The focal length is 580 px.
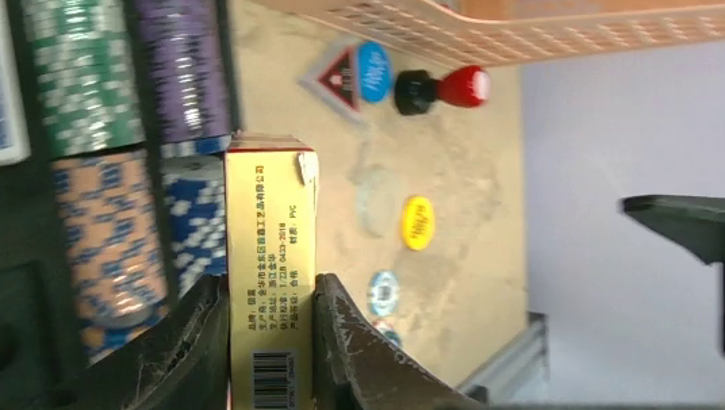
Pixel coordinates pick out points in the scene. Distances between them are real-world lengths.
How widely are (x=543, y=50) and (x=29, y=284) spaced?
0.45 metres

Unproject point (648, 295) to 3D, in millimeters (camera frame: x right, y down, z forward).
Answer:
(343, 109, 740)

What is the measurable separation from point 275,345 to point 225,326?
1.1 centimetres

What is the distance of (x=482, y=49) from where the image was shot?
515 mm

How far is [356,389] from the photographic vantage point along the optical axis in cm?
7.7

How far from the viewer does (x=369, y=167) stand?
49.3 cm

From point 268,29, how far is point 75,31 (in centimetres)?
19.0

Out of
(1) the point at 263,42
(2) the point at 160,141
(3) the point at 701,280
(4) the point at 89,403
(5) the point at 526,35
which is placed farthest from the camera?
(3) the point at 701,280

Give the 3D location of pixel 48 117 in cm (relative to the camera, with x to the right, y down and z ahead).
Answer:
(-12.5, -3.5, 21.8)

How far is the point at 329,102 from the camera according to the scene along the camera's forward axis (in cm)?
44.0

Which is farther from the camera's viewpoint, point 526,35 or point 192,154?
point 526,35

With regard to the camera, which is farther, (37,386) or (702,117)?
(702,117)

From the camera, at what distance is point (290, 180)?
4.73 inches

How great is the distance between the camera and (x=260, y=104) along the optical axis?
388 millimetres

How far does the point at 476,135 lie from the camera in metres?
0.66

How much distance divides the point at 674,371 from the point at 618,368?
62 mm

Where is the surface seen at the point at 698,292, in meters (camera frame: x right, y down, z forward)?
(0.385, 0.101, 0.709)

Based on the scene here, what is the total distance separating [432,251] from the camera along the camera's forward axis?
0.59 meters

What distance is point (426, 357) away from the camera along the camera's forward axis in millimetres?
588

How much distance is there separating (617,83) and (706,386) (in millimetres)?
370

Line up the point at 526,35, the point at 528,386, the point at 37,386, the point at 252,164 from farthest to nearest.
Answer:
the point at 528,386
the point at 526,35
the point at 37,386
the point at 252,164

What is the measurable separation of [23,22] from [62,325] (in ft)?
0.40

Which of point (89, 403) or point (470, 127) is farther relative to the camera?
point (470, 127)
